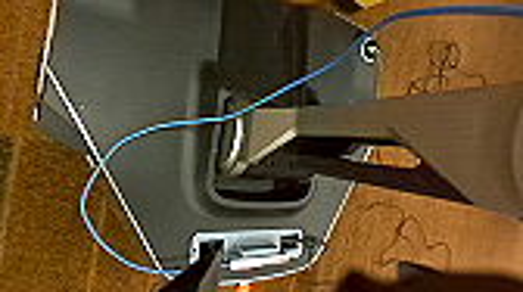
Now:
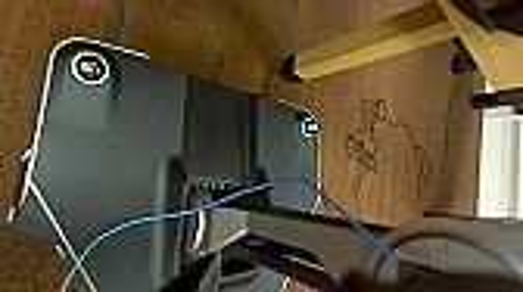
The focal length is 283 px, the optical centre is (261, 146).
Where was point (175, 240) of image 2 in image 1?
[210, 154]
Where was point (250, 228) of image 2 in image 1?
[300, 129]
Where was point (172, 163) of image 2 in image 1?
[207, 70]
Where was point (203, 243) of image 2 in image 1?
[241, 154]
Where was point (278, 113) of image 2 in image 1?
[333, 29]
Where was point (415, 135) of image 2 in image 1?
hidden
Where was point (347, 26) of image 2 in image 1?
out of view
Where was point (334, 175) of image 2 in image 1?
hidden
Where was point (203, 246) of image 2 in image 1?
[241, 157]
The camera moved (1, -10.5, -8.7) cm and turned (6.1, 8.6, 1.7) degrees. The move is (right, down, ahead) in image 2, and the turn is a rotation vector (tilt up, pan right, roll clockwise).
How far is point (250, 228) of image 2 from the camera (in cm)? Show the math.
Same point in image 1: (300, 129)
Lens distortion: small
Without the rotation = (300, 129) rotated by (-6.1, -8.6, -1.7) degrees = (257, 159)
Parallax in y = 159 - 228 = -69 px
Pixels from centre = 159 - 146 = 13 px
Depth = (focal length * move down - pixels from centre * move ahead) / parallax = (283 * (-10.5) - 13 * (-8.7)) / (-69) = (-2971.5 - (-113.1)) / (-69) = -2858.4 / (-69) = 41.4 cm
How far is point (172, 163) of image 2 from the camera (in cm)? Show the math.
Same point in image 1: (207, 70)
Lens distortion: small
Without the rotation = (207, 70) rotated by (-6.1, -8.6, -1.7) degrees = (161, 101)
Parallax in y = 101 - 163 = -62 px
Pixels from centre = 101 - 146 = -45 px
Depth = (focal length * move down - pixels from centre * move ahead) / parallax = (283 * (-10.5) - (-45) * (-8.7)) / (-62) = (-2971.5 - 391.5) / (-62) = -3363 / (-62) = 54.2 cm
